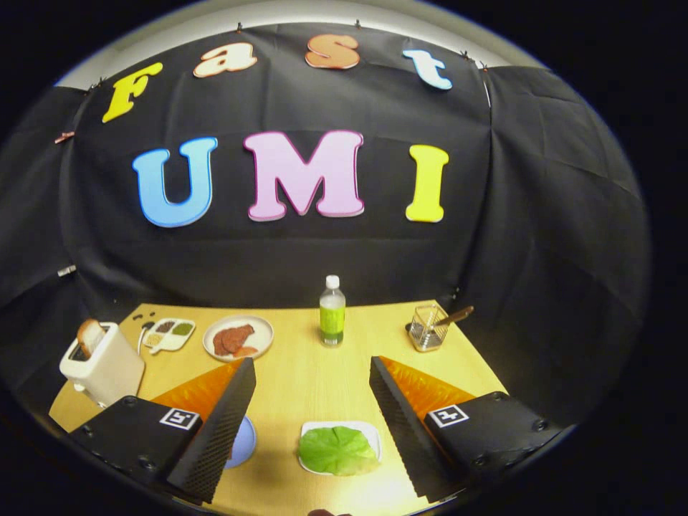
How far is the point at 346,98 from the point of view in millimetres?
577

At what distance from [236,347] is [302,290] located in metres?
0.324

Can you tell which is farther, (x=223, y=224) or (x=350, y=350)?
(x=223, y=224)

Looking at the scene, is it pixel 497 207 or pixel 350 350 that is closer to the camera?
pixel 350 350

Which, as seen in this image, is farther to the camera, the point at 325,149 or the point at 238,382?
the point at 325,149

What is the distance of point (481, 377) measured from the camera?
1.371ft

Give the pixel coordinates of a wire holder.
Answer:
(426,328)

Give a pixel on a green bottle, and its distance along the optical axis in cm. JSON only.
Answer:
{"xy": [332, 311], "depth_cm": 50.6}

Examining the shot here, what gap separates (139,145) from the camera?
1.560 feet

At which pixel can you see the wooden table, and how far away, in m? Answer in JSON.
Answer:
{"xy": [294, 373], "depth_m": 0.460}

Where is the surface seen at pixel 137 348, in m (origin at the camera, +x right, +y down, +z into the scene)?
(-0.576, 0.294, 0.423)

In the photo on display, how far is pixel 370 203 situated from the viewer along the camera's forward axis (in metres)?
0.713

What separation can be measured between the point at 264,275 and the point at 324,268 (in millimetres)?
198

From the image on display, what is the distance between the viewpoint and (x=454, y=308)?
38.31 inches

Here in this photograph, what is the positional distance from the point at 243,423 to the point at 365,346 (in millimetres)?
373

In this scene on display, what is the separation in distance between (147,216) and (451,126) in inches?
44.56

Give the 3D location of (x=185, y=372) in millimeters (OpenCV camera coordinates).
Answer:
(-367, 312, 400)

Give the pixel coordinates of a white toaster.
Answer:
(103, 366)

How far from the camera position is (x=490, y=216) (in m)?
0.793

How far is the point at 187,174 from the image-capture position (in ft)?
1.855

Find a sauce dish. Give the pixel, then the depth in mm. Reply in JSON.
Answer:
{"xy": [171, 332], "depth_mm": 518}

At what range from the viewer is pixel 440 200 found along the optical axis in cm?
75.7

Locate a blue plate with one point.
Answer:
(244, 441)
